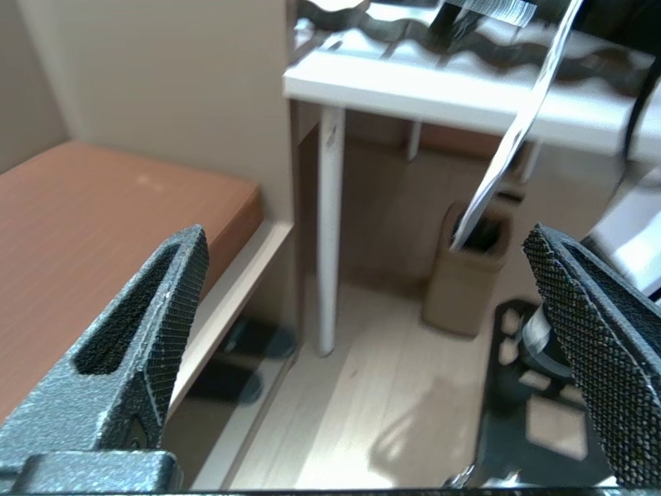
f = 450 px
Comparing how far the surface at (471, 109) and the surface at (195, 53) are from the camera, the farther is the surface at (195, 53).
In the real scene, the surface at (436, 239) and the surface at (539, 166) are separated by 0.686 m, point to point.
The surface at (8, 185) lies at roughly 0.751 m from the camera.
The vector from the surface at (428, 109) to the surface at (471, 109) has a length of 0.057 m.
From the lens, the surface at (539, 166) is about 1.824 m away.
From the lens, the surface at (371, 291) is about 1.262 m away.
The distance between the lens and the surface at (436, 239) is 1.474 m.
